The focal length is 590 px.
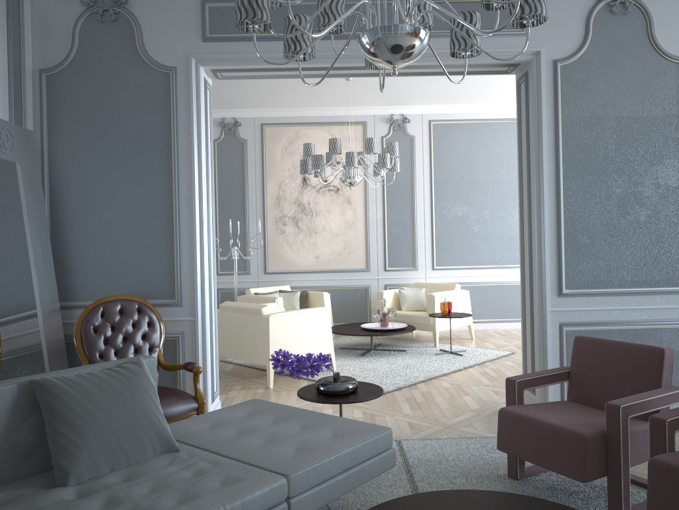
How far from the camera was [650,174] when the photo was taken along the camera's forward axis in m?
3.59

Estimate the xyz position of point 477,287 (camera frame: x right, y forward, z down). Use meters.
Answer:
(1.70, 7.23, 0.52)

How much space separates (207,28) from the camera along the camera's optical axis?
3543 mm

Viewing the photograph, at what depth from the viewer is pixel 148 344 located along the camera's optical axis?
3.35 meters

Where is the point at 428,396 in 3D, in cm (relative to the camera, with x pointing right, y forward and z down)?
(63, 417, 107)

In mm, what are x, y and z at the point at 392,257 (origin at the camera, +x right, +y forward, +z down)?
(655, 7215, 163)

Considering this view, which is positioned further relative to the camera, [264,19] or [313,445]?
[313,445]

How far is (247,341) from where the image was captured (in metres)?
4.73

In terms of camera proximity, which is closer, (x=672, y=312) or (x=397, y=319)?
(x=672, y=312)

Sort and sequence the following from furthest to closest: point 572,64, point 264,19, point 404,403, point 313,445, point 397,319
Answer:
point 397,319, point 404,403, point 572,64, point 313,445, point 264,19

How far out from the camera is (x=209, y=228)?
3.64m

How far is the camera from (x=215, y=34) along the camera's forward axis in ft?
11.7

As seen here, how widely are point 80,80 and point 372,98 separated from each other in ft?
12.5

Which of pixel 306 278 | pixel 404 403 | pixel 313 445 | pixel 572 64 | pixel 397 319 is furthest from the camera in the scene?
pixel 306 278

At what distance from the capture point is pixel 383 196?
7.21 m

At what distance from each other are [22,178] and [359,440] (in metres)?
2.37

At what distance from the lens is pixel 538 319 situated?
3597mm

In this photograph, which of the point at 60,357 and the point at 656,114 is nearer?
the point at 60,357

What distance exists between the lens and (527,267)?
3751 millimetres

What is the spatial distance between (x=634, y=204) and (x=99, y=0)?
3.46 meters

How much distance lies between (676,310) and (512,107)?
4176 millimetres

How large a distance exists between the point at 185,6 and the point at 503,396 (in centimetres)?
329

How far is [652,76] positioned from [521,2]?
222cm
